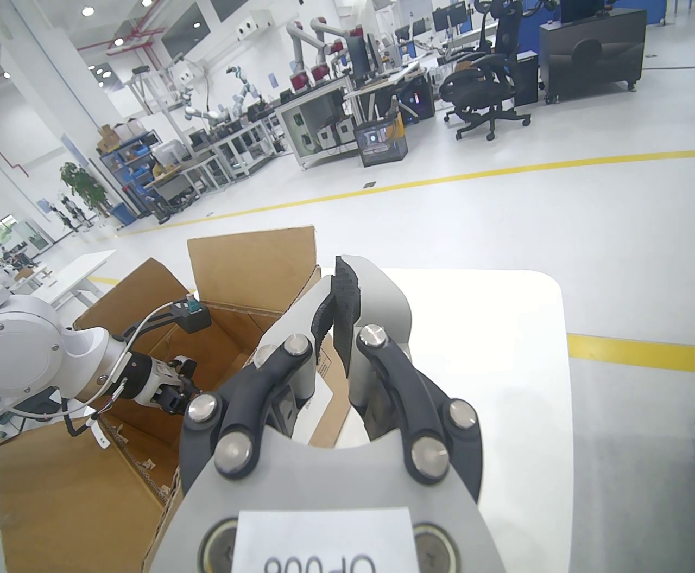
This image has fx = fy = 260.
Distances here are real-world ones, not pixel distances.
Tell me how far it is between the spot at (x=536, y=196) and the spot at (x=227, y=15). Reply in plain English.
The direct distance between the spot at (x=536, y=196) and the spot at (x=227, y=15) works out to 6.50 m.

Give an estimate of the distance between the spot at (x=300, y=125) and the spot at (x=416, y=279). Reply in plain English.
The spot at (x=300, y=125) and the spot at (x=416, y=279) sit about 3.71 m from each other.

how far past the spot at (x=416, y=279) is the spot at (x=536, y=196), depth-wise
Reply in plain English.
The depth offset of the spot at (x=536, y=196) relative to the spot at (x=416, y=279) is 0.97 m.

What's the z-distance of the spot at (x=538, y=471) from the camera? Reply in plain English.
Relative to the camera, the spot at (x=538, y=471) sits at a depth of 0.26 m.

